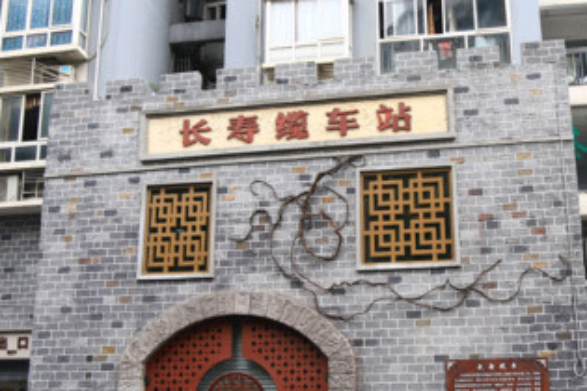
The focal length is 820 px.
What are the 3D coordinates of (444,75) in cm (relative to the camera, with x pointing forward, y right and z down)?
(1473, 271, -215)

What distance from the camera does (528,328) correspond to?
521 inches

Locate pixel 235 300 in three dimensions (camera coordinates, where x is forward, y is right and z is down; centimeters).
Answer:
(1434, -100, 183)

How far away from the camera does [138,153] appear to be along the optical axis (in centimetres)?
1565

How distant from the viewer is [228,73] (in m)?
15.7

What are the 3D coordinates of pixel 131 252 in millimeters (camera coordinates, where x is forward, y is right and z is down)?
(15192, -2951, 1044)

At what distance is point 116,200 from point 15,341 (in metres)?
6.30

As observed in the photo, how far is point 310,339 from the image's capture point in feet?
45.4

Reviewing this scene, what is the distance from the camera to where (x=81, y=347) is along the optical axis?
1493 centimetres

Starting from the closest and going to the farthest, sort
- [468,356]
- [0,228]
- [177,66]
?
1. [468,356]
2. [0,228]
3. [177,66]

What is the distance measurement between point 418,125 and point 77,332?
282 inches

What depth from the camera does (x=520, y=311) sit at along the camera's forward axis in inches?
525

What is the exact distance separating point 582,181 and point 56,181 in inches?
461

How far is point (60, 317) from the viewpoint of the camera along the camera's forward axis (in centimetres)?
1520

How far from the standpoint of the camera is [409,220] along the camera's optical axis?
14.2 metres

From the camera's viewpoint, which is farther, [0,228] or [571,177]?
[0,228]

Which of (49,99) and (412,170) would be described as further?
(49,99)

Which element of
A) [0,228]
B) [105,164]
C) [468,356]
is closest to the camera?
[468,356]

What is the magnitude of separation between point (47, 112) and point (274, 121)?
27.2 feet

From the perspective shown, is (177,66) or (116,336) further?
(177,66)

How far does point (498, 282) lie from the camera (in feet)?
44.4

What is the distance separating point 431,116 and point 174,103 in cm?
485

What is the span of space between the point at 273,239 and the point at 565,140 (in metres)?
5.35
